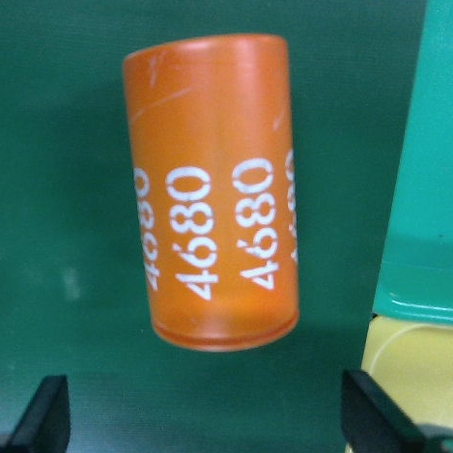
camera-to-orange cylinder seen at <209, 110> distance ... 0.112m
